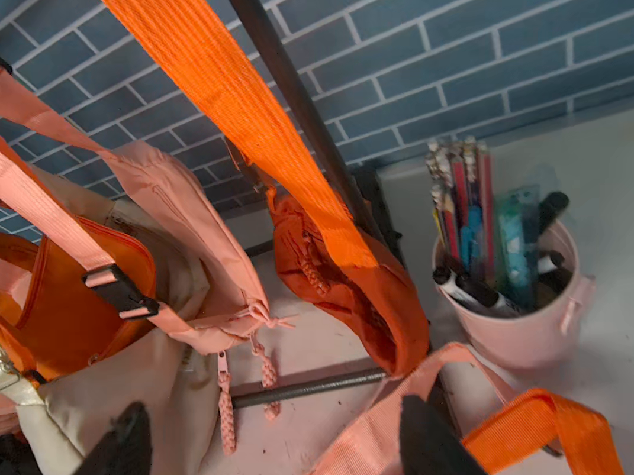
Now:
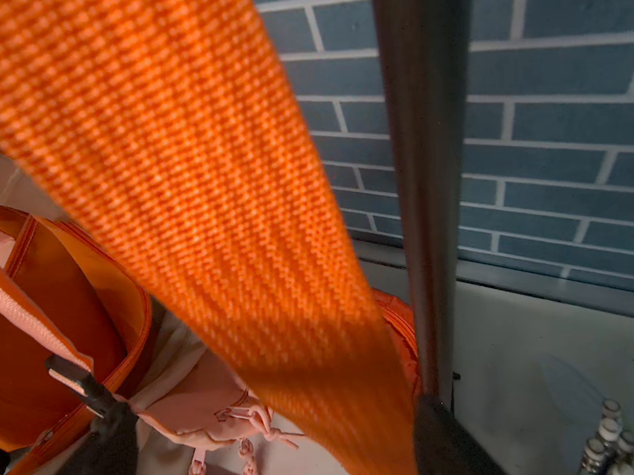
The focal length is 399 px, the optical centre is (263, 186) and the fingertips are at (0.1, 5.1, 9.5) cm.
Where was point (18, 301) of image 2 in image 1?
[56, 202]
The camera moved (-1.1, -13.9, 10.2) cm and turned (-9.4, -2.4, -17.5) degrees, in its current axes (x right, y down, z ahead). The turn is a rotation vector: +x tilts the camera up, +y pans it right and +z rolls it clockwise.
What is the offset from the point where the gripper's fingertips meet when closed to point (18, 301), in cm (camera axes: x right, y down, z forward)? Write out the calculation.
In image 1: (56, 202)
Lens distortion: small
Without the rotation = (56, 202) rotated by (9.4, 2.4, 17.5) degrees = (87, 77)
Parallax in y = 77 - 301 = -224 px
Pixels from centre = 77 - 186 = -109 px
Depth = (focal length * move down - pixels from centre * move ahead) / parallax = (399 * (-13.9) - (-109) * 10.2) / (-224) = (-5546.1 - (-1111.8)) / (-224) = -4434.3 / (-224) = 19.8 cm
Right of the camera ~ -12.2 cm
Down from the camera ~ 5.3 cm
Offset = (right, down, depth) - fingertips = (-12.2, 5.3, 19.8) - (0.1, 5.1, 9.5) = (-12.3, 0.2, 10.3) cm
Between the fingers? no
